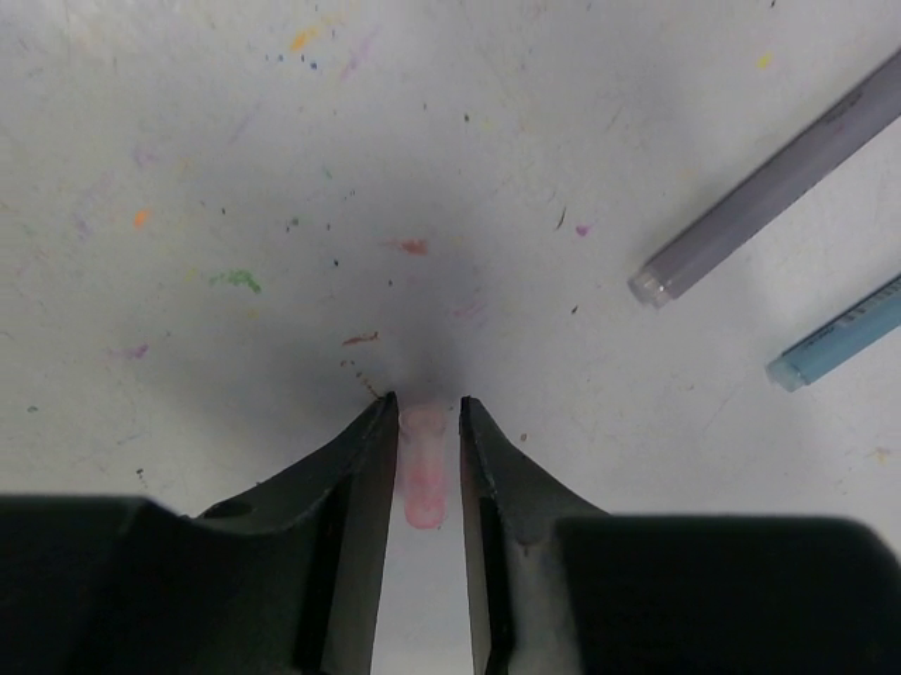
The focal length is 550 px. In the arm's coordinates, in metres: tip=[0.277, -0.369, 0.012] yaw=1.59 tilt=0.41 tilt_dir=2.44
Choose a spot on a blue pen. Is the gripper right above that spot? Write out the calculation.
Blue pen: at (874, 317)
Spot straight below the gripper: (423, 397)
Offset right in the picture ≈ 0.139 m
Offset up in the picture ≈ 0.012 m
Picture right, in the arm's axes = (cos(yaw), sin(yaw)) = (cos(1.59), sin(1.59)) = (-0.019, 1.000)
Picture up, in the arm's axes = (-sin(yaw), cos(yaw)) = (-1.000, -0.019)
Move = offset right · picture right + offset up · picture up = 0.139 · (-0.019, 1.000) + 0.012 · (-1.000, -0.019) = (-0.015, 0.139) m
New position = tip + move = (0.277, -0.369) + (-0.015, 0.139) = (0.262, -0.230) m
Length of the move = √((-0.015)² + 0.139²) = 0.140 m
Lined up (within 0.02 m)? 0.140 ≥ 0.02, so no
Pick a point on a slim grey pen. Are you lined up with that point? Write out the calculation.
Slim grey pen: at (867, 108)
Spot straight below the gripper: (423, 397)
Offset right in the picture ≈ 0.107 m
Offset up in the picture ≈ 0.073 m
Picture right, in the arm's axes = (cos(yaw), sin(yaw)) = (cos(1.59), sin(1.59)) = (-0.019, 1.000)
Picture up, in the arm's axes = (-sin(yaw), cos(yaw)) = (-1.000, -0.019)
Move = offset right · picture right + offset up · picture up = 0.107 · (-0.019, 1.000) + 0.073 · (-1.000, -0.019) = (-0.075, 0.106) m
New position = tip + move = (0.277, -0.369) + (-0.075, 0.106) = (0.202, -0.263) m
Length of the move = √((-0.075)² + 0.106²) = 0.130 m
Lined up (within 0.02 m)? 0.130 ≥ 0.02, so no
